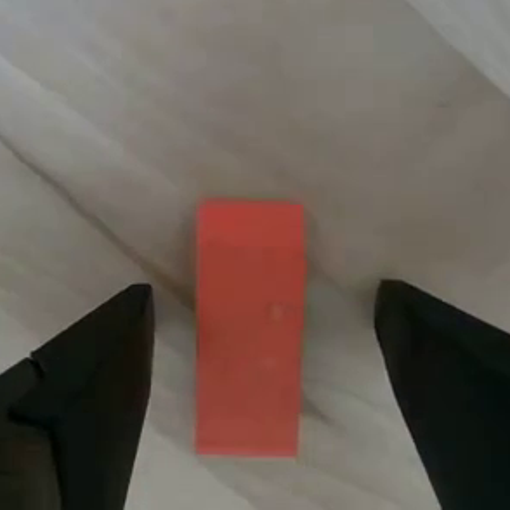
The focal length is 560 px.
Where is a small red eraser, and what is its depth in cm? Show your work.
Pixel: (248, 326)
Edges: (249, 457), (251, 200)
Span in the image = sqrt((251 - 249)^2 + (457 - 200)^2) = 257 px
Actual span: about 4.3 cm
Distance from the camera = focal length * actual span / span in the image = 560 * 4.3 / 257 = 9.4 cm
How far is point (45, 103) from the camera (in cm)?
8.5
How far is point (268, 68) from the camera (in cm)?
8.3
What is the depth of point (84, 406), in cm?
6.6
